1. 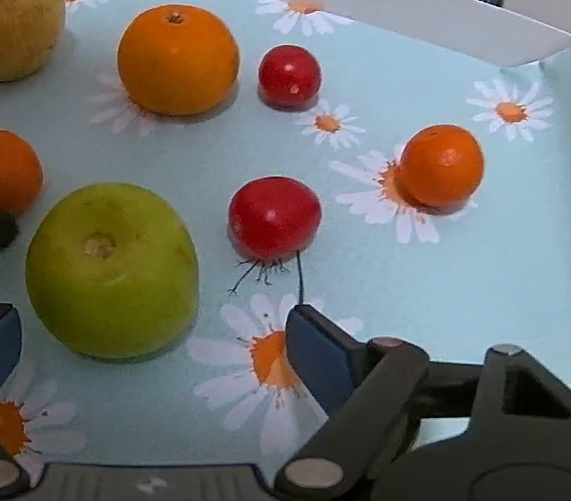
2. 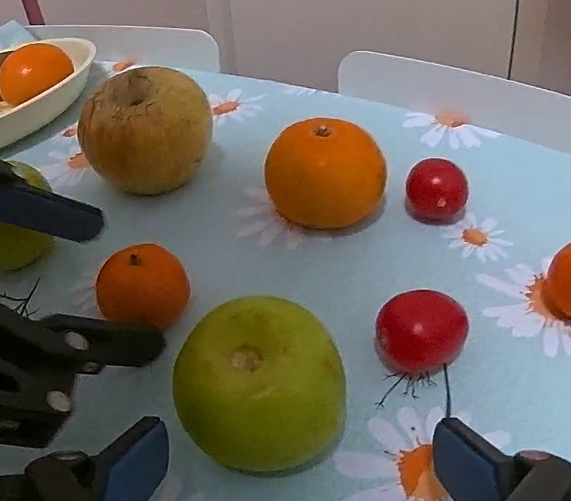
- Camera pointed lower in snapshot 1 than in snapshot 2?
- yes
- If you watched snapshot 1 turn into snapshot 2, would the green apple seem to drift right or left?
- right
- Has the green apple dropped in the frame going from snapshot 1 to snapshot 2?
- yes
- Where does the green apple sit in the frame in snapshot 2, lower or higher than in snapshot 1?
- lower
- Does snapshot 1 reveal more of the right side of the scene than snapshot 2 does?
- yes
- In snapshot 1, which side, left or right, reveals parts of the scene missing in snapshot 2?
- right
